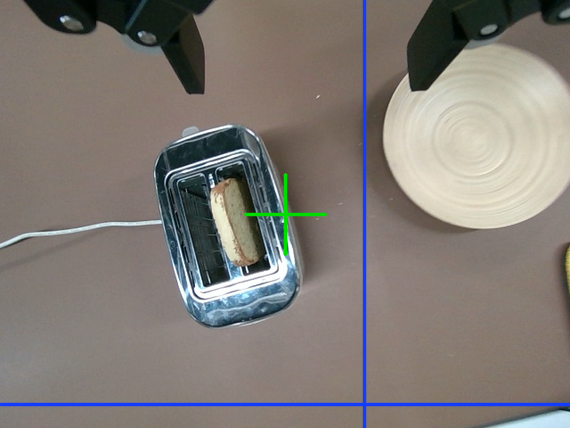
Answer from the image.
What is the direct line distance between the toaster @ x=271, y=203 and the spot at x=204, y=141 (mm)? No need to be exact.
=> It's about 117 millimetres.
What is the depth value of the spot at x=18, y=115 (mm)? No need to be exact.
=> Estimated at 660 millimetres.
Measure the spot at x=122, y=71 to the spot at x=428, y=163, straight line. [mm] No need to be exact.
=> roughly 580 millimetres
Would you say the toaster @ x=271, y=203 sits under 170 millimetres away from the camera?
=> No.
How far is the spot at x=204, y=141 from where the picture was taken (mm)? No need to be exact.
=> The spot at x=204, y=141 sits about 436 millimetres away.
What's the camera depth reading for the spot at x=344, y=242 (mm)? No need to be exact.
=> I'd estimate 580 millimetres.
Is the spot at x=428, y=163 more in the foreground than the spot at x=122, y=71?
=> Yes.
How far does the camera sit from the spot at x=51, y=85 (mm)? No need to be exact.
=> Roughly 659 millimetres from the viewpoint.
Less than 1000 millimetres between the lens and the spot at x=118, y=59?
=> Yes.
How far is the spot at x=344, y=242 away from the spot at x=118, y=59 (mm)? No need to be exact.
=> That's roughly 543 millimetres.
